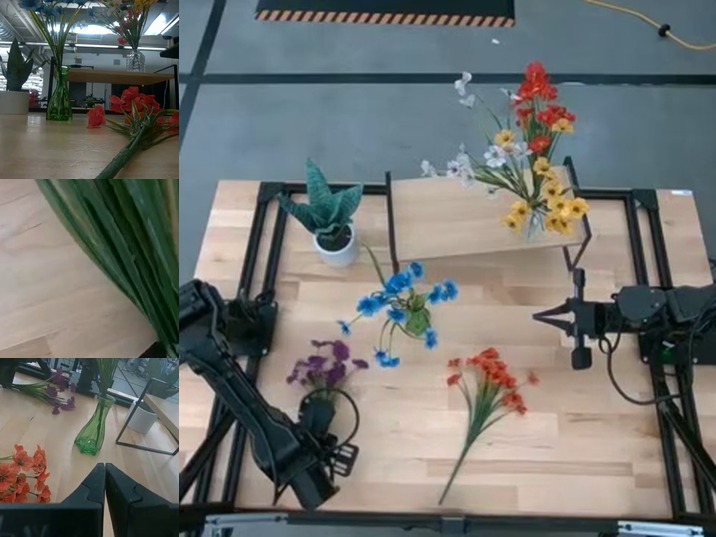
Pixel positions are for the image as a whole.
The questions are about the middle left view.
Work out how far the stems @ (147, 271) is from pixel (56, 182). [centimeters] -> approximately 3.6 cm
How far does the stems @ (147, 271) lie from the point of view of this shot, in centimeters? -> approximately 8.6 cm
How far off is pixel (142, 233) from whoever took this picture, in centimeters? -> approximately 8.5 cm
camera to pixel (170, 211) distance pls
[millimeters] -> approximately 83 mm
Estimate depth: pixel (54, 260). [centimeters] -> approximately 9.6 cm
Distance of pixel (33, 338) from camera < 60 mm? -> no
